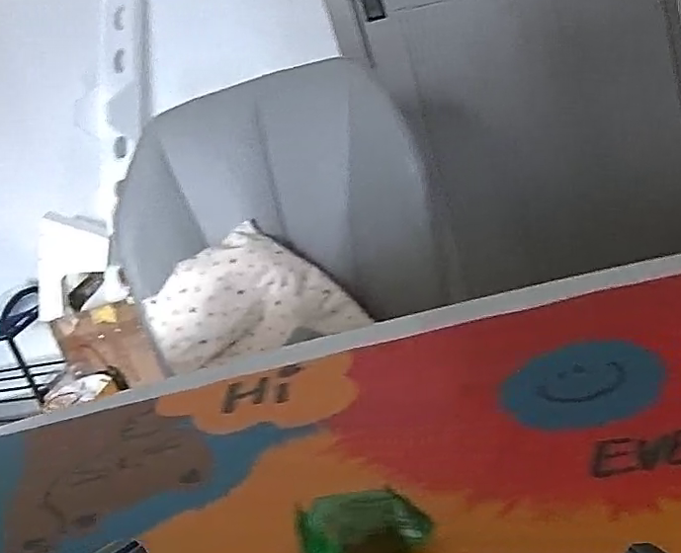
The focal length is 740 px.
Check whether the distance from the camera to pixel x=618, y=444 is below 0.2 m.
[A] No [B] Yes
A
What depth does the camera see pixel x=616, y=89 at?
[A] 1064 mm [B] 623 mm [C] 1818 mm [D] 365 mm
C
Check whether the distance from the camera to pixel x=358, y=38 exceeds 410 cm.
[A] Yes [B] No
B
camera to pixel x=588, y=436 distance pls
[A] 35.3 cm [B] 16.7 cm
A
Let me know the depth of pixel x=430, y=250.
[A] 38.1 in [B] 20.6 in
A
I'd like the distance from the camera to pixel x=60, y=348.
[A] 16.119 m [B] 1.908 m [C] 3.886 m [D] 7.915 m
B
